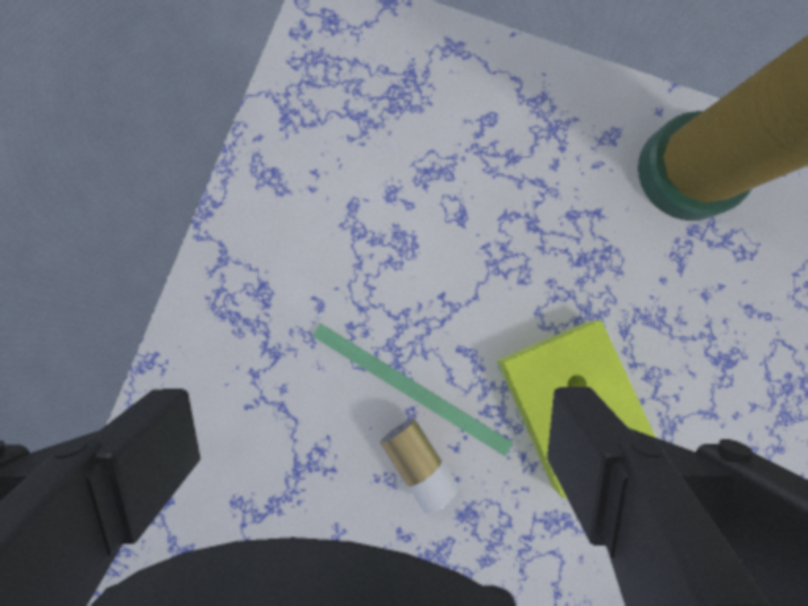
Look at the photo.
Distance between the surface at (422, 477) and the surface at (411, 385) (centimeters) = 6.9 centimetres
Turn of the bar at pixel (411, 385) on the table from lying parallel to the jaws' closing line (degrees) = 32 degrees
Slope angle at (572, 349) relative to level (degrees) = 0 degrees
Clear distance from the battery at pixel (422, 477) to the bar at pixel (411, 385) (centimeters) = 1.3 centimetres
